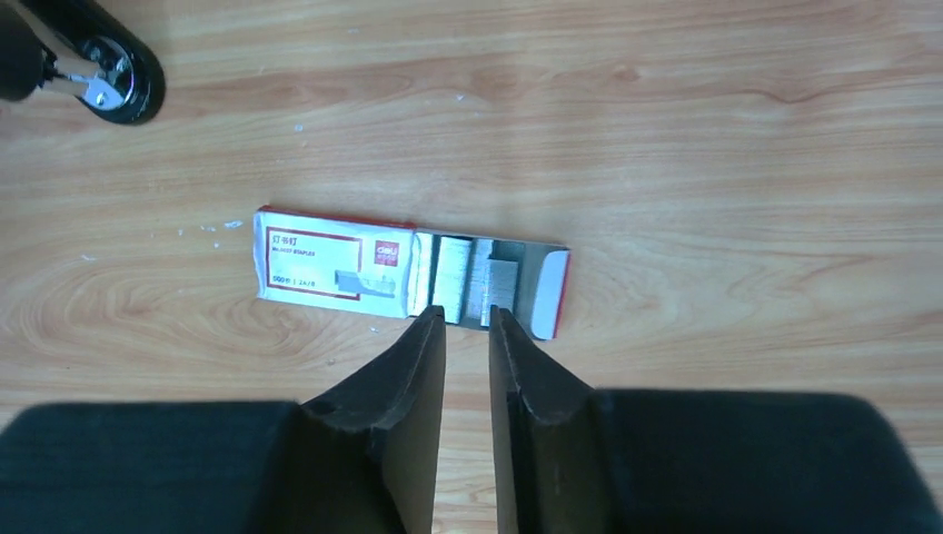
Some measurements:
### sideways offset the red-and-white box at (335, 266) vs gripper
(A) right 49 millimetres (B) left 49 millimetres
B

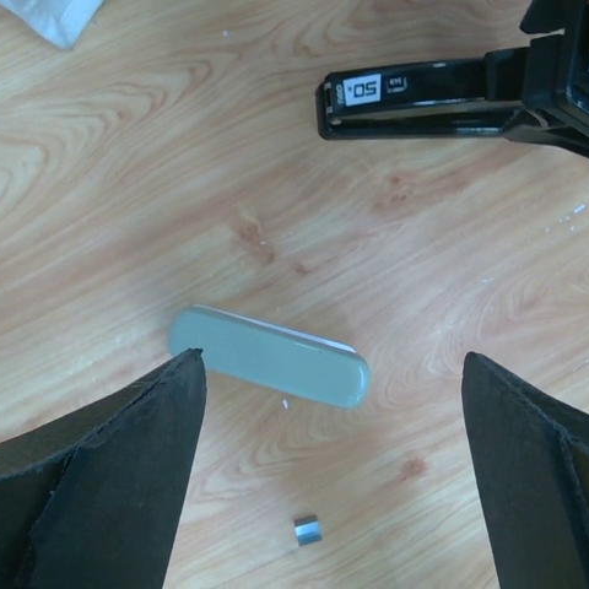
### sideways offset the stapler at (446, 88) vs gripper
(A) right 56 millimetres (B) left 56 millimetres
A

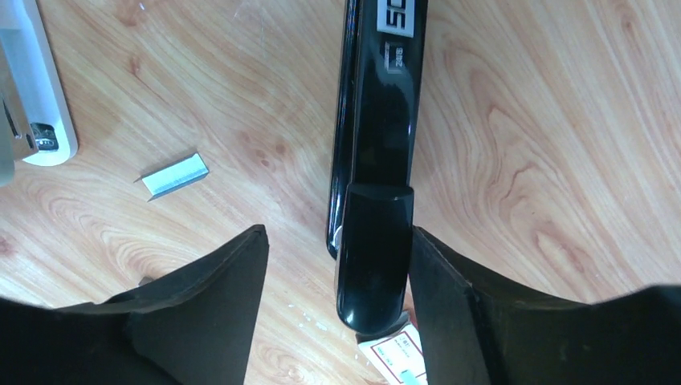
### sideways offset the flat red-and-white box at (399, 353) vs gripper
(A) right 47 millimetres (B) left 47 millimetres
A

